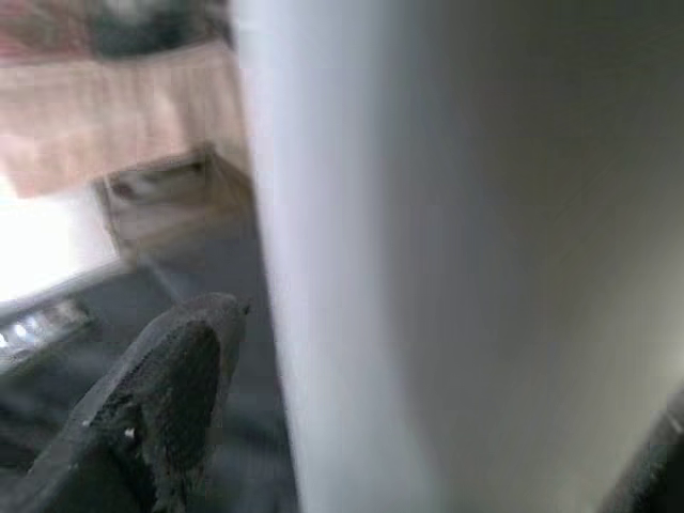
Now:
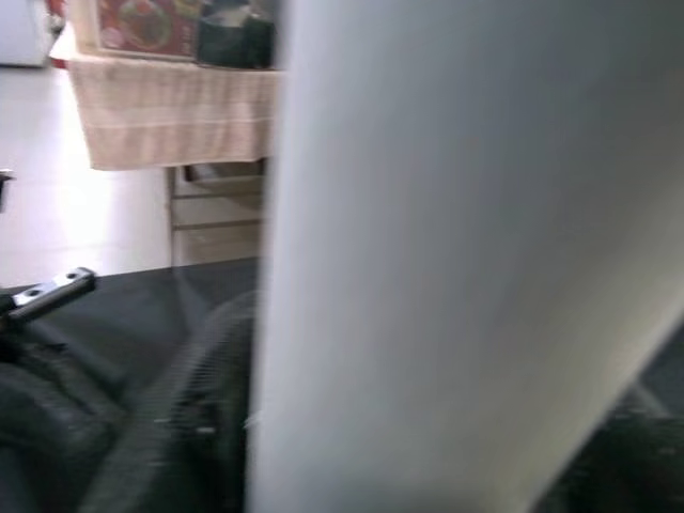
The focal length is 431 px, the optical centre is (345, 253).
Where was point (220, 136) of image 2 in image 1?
[142, 133]
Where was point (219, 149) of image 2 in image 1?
[145, 147]
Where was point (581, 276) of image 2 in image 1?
out of view
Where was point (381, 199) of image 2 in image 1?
out of view
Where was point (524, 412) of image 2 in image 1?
out of view
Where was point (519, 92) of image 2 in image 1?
out of view
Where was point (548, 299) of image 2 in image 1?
out of view
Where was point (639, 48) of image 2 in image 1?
out of view
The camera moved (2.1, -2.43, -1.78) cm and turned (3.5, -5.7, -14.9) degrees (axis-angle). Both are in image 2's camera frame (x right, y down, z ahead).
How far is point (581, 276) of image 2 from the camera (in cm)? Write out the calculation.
Match in image 1: out of view, so can't triangulate
Depth ≈ 4.6 cm
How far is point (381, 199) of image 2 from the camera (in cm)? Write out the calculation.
Match in image 1: out of view, so can't triangulate
Depth ≈ 4.6 cm
